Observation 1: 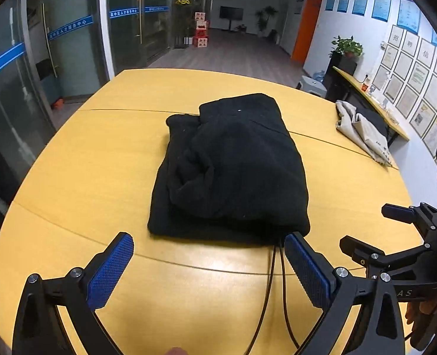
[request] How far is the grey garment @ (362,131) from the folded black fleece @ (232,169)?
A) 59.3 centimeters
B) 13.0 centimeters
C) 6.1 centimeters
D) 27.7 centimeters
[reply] A)
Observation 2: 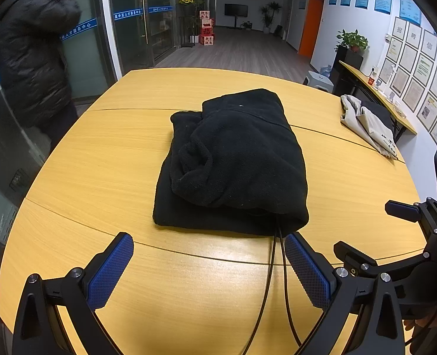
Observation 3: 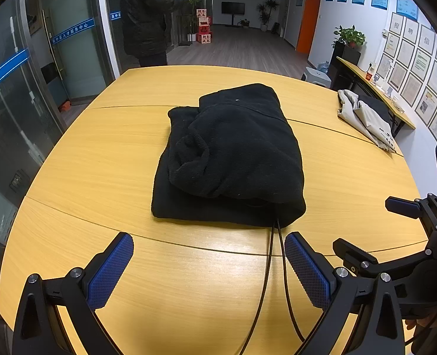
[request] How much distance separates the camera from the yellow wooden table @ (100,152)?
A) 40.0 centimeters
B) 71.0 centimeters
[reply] A)
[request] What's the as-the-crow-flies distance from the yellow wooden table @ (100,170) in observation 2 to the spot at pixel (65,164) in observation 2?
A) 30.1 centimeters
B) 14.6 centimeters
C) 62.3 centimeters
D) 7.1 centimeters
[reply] B)
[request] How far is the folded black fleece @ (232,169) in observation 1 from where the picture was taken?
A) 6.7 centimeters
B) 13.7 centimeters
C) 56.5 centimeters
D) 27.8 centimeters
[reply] D)
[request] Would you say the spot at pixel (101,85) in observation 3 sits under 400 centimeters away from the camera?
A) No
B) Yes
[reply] B)
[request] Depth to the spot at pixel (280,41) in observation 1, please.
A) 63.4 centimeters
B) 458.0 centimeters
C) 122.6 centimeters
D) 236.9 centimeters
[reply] B)
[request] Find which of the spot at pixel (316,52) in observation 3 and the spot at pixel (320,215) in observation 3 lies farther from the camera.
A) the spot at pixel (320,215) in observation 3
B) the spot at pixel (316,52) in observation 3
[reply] B)
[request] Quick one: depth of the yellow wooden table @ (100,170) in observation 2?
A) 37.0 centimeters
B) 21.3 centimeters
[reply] A)
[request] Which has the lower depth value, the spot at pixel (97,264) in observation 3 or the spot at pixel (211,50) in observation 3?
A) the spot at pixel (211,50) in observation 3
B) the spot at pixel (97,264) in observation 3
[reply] B)
